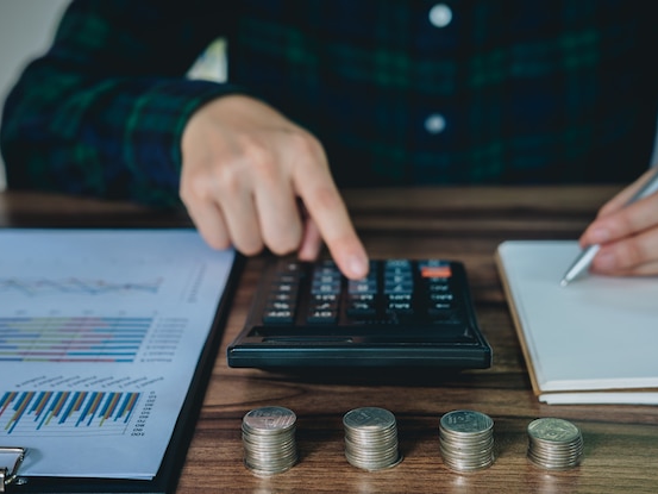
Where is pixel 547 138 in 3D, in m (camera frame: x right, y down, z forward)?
(0.29, -0.15, 1.04)

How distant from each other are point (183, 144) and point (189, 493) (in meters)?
0.41

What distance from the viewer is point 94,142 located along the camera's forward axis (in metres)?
0.82

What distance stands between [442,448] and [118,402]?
0.56 ft

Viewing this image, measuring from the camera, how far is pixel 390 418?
1.21 ft

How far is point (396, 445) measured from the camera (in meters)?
0.36

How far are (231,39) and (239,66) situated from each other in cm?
4

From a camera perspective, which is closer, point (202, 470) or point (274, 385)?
point (202, 470)

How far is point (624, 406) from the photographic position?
41cm

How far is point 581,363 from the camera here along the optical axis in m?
0.42

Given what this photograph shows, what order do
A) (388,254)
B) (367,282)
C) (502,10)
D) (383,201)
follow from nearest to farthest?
(367,282)
(388,254)
(383,201)
(502,10)

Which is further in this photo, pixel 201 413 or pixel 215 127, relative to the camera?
pixel 215 127

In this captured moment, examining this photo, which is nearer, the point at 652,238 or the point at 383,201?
the point at 652,238

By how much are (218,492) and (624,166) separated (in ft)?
2.97

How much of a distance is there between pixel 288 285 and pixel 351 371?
0.10 meters

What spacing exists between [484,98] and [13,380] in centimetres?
74

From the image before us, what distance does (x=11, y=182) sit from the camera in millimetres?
882

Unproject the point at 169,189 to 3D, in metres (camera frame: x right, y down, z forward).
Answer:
(-0.16, -0.06, 0.77)

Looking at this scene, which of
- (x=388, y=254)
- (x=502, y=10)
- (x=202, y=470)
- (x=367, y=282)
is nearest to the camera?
(x=202, y=470)

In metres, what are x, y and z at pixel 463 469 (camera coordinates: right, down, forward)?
(0.06, 0.10, 0.36)

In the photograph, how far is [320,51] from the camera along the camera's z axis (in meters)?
1.01

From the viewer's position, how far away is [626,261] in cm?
54

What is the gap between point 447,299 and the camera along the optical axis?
1.59 ft
